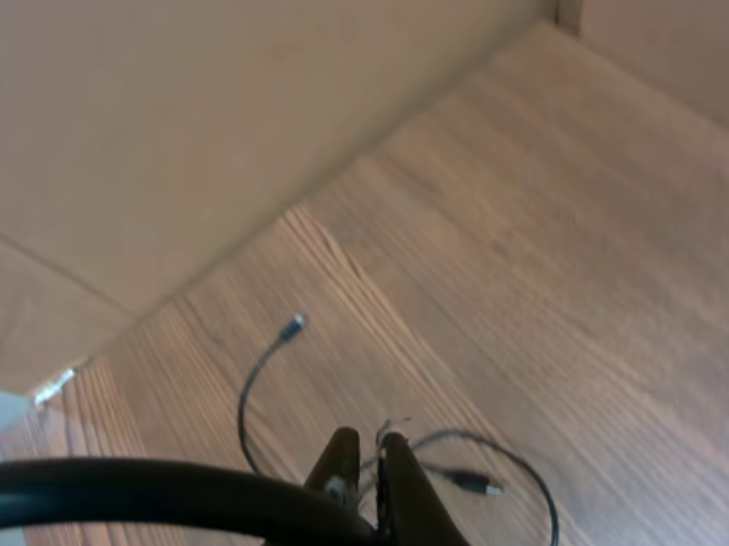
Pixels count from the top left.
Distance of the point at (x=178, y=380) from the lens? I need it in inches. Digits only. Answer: 21.2
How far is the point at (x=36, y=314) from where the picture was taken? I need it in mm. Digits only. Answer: 506
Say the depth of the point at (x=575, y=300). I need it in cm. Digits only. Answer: 47.3
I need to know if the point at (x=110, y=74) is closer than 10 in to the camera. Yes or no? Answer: no
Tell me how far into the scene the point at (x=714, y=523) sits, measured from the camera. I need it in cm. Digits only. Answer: 37.4
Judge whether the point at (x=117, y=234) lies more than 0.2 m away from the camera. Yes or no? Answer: yes
